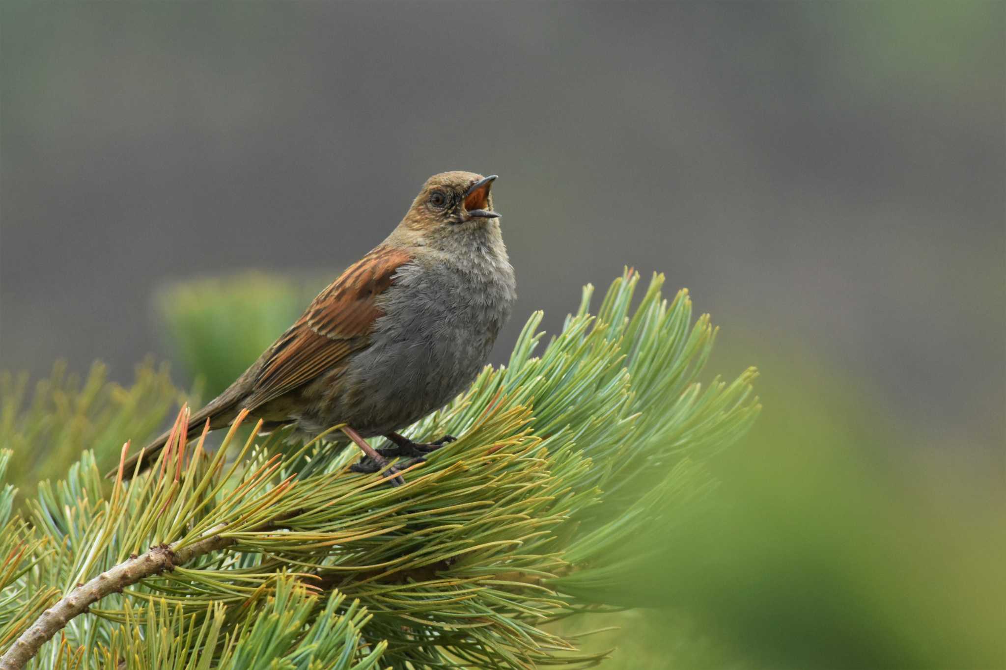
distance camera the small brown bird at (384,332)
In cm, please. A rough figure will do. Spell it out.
forty centimetres
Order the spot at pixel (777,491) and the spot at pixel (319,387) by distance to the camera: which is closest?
the spot at pixel (777,491)
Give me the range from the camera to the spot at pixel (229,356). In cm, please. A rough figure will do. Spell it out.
forty-two centimetres
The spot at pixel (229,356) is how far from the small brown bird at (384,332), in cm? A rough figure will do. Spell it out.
five centimetres
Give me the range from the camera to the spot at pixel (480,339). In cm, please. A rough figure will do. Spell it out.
forty centimetres
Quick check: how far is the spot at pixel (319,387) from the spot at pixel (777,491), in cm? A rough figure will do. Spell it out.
twenty-two centimetres
